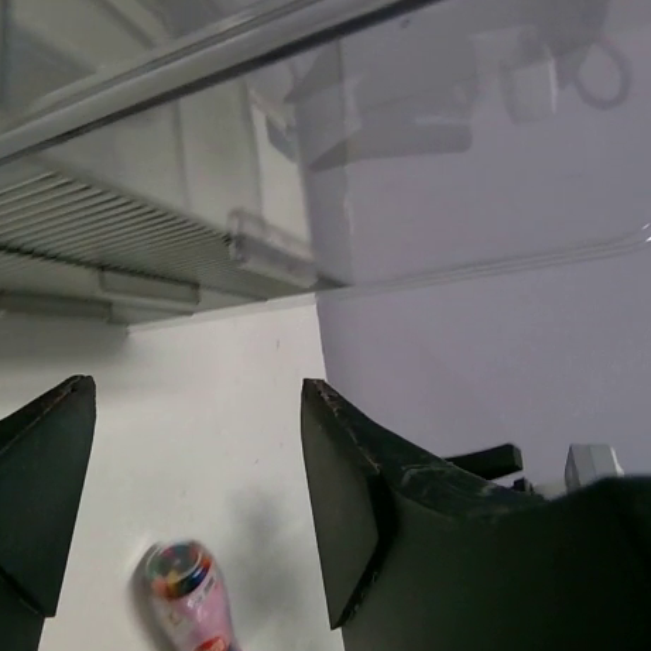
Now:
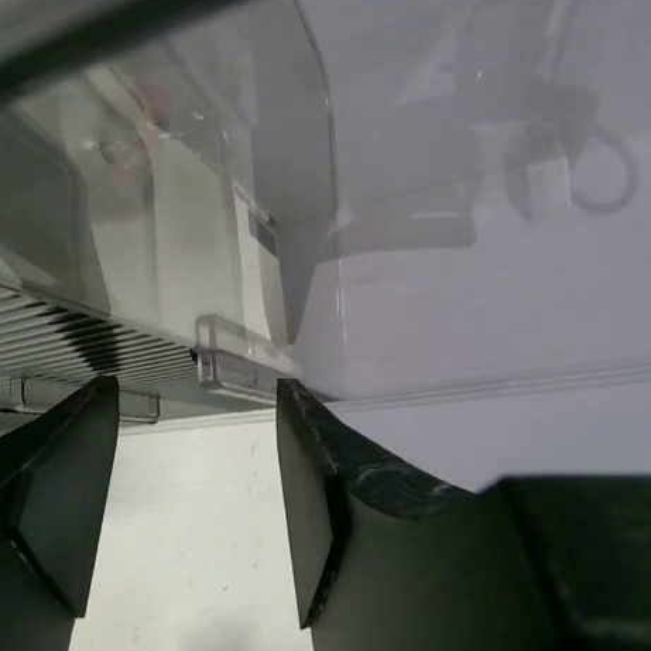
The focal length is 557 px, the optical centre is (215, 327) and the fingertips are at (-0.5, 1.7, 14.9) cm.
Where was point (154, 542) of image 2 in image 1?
[191, 419]
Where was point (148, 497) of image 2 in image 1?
[184, 381]
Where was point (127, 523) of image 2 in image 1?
[165, 401]
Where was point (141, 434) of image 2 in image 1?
[178, 325]
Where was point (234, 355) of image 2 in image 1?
[258, 242]
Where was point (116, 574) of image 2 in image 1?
[148, 447]
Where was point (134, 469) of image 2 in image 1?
[169, 358]
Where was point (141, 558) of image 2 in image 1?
[180, 432]
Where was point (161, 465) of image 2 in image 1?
[196, 353]
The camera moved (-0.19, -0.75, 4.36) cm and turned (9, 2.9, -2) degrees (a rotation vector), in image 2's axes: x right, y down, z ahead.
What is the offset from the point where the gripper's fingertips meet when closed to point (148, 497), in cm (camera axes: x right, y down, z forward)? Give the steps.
Same point in image 1: (184, 381)
Lens distortion: small
With the camera's turn undone = (184, 381) rotated by (-9, -2.9, 2) degrees = (151, 470)
Parallax in y = 470 - 497 = -27 px
Pixels from centre = 470 - 327 = 143 px
Depth = (focal length * move down - pixels from centre * move ahead) / parallax = (557 * (-0.75) - 143 * 4.36) / (-27) = (-417.75 - 623.48) / (-27) = -1041.23 / (-27) = 38.6 cm
Right of the camera = (x - centre x) * depth / focal length = (148 - 215) * 38.6 / 557 = -4.6 cm
Down from the camera = (y - centre y) * depth / focal length = (497 - 327) * 38.6 / 557 = 11.8 cm
Offset = (right, down, depth) - fingertips = (-4.6, 11.8, 38.6) - (-0.5, 1.7, 14.9) = (-4.1, 10.1, 23.7) cm
If I closed now, would that point be between the fingertips? no
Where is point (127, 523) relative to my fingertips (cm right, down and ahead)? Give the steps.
Same point in image 1: (165, 401)
Lens distortion: small
With the camera's turn undone = (165, 401) rotated by (-9, -2.9, 2) degrees = (130, 491)
Parallax in y = 491 - 523 = -32 px
Pixels from centre = 491 - 327 = 164 px
Depth = (focal length * move down - pixels from centre * move ahead) / parallax = (557 * (-0.75) - 164 * 4.36) / (-32) = (-417.75 - 715.04) / (-32) = -1132.79 / (-32) = 35.4 cm
Right of the camera = (x - centre x) * depth / focal length = (127 - 215) * 35.4 / 557 = -5.6 cm
Down from the camera = (y - centre y) * depth / focal length = (523 - 327) * 35.4 / 557 = 12.5 cm
Offset = (right, down, depth) - fingertips = (-5.6, 12.5, 35.4) - (-0.5, 1.7, 14.9) = (-5.1, 10.8, 20.5) cm
If I closed now, would that point be between the fingertips? no
